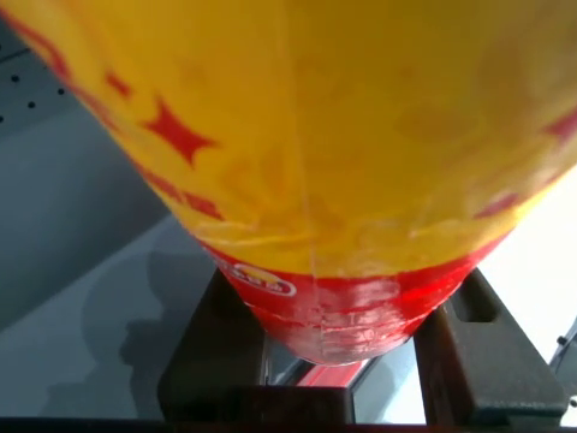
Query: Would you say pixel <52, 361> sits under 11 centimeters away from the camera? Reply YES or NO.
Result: NO
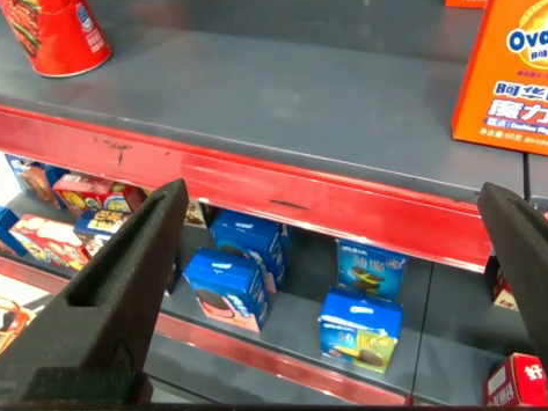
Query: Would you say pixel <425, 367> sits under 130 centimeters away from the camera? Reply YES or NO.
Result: YES
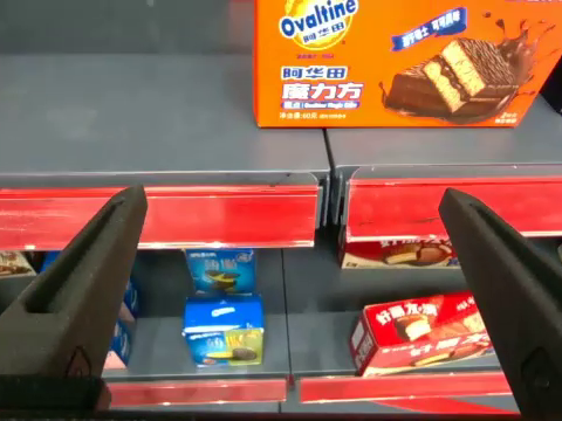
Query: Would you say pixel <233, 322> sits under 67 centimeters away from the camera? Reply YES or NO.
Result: YES
